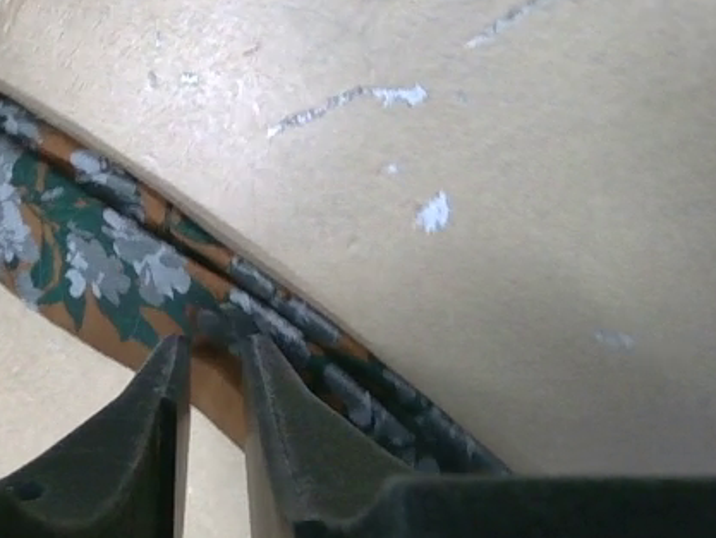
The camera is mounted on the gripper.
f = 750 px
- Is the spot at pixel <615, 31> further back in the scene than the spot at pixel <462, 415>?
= Nope.
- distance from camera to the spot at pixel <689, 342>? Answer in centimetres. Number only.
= 13.4
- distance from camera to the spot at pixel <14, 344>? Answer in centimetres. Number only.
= 17.9
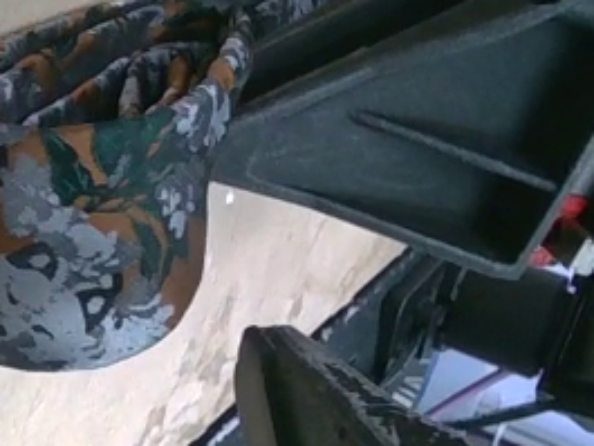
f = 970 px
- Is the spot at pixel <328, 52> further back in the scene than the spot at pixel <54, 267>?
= Yep.
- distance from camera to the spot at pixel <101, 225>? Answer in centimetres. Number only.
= 16.0
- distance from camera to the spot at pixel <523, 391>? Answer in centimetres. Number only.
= 67.1
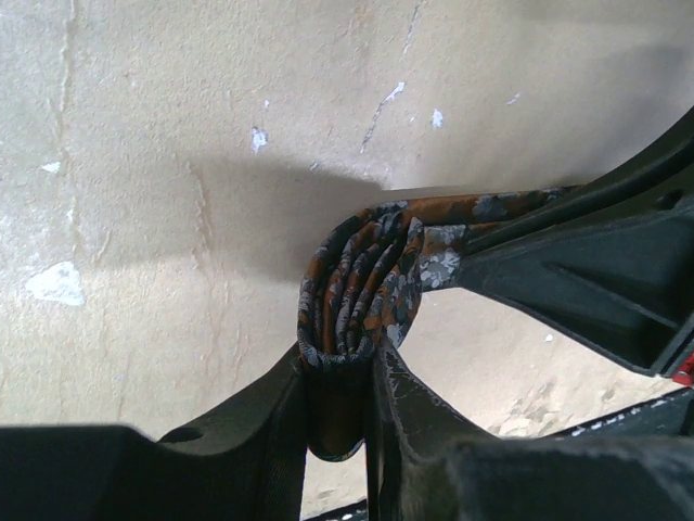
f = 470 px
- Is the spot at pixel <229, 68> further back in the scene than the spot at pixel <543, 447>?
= Yep.
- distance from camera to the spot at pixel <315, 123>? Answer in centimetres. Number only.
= 16.9
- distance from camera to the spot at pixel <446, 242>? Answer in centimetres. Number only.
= 17.8
